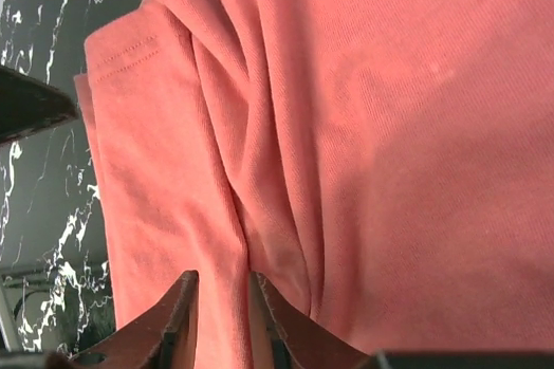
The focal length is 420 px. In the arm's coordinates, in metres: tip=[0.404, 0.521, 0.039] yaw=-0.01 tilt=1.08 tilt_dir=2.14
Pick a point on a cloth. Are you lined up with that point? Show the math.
Cloth: at (342, 131)
Going straight down, the gripper lands at: (239, 276)
Error right in the picture ≈ 0.040 m
Error up in the picture ≈ 0.049 m
Picture right, in the arm's axes = (cos(yaw), sin(yaw)) = (cos(-0.01), sin(-0.01)) = (1.000, -0.010)
Picture up, in the arm's axes = (-sin(yaw), cos(yaw)) = (0.010, 1.000)
Move = error right × picture right + error up × picture up = 0.040 × (1.000, -0.010) + 0.049 × (0.010, 1.000) = (0.040, 0.049) m
Goal = tip + move = (0.404, 0.521) + (0.040, 0.049) = (0.444, 0.570) m
Length of the move = √(0.040² + 0.049²) = 0.063 m
Lined up (within 0.02 m)? 0.063 ≥ 0.02, so no
